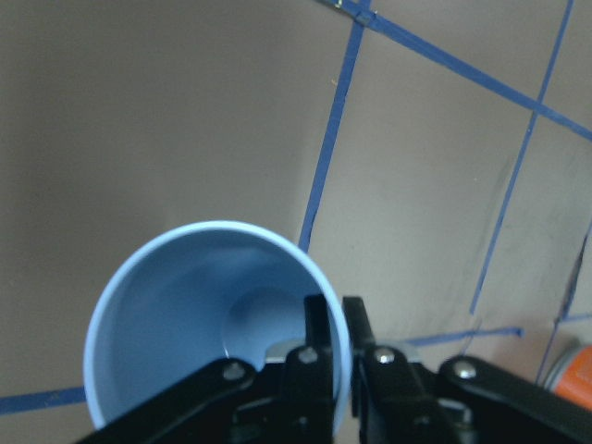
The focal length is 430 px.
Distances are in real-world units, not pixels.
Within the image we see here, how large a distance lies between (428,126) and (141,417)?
0.945 ft

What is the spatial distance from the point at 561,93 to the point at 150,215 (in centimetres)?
41.8

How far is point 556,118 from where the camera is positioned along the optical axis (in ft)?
1.43

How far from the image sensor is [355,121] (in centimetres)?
27.6

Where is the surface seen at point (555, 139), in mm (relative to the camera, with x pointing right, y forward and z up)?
(267, 444, 88)

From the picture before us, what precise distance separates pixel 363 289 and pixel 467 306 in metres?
0.16

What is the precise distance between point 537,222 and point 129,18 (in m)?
0.45

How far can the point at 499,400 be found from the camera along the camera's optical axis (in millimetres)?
95

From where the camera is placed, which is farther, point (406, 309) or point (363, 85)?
point (406, 309)

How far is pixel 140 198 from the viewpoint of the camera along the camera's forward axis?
0.678 ft

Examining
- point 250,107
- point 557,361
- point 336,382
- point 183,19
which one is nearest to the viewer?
point 336,382

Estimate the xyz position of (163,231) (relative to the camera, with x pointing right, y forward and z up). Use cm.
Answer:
(-6.9, 21.8, -0.4)

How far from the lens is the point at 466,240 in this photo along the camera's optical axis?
1.290 ft

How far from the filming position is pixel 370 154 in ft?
0.96

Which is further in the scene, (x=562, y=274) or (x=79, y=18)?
(x=562, y=274)

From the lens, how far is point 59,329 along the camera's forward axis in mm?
202

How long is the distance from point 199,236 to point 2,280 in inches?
3.84

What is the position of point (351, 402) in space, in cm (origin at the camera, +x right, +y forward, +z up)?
(1.5, 12.3, -5.1)

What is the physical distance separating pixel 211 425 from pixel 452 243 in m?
0.33

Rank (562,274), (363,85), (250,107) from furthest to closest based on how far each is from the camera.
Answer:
(562,274) > (363,85) > (250,107)

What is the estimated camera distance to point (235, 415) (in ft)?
0.32

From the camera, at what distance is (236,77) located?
8.58 inches

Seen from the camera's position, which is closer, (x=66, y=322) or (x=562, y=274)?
(x=66, y=322)
